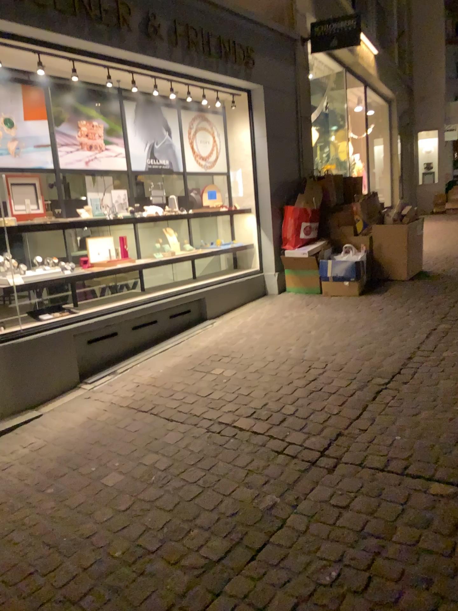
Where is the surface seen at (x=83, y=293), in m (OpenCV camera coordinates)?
(-1.17, -0.04, 4.11)

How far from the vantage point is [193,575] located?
6.07 feet

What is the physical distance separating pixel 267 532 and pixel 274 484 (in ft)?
1.04

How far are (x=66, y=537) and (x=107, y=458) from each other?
0.58m

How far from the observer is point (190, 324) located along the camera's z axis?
492 centimetres

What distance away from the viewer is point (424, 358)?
346cm

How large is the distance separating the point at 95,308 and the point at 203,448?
1812 mm

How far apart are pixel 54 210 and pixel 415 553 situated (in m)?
3.49

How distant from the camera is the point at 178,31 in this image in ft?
14.1

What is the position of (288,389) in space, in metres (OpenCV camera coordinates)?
(0.39, 0.58, 3.27)

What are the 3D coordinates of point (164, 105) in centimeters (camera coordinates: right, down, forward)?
(-61, -188, 493)

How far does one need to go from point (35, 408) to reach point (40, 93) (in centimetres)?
236

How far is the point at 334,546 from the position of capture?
73.3 inches

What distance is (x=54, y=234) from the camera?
381cm

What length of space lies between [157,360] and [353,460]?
204 cm

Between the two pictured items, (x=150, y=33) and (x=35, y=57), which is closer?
(x=35, y=57)

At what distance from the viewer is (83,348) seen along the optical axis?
12.8 ft

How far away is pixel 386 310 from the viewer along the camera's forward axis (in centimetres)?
457

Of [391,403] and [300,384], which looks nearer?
[391,403]

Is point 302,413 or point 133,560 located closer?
point 133,560

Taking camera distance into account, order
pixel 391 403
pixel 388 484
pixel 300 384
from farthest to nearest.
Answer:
pixel 300 384, pixel 391 403, pixel 388 484

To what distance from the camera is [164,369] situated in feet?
12.6

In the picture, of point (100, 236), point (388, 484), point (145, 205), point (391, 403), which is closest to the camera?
point (388, 484)
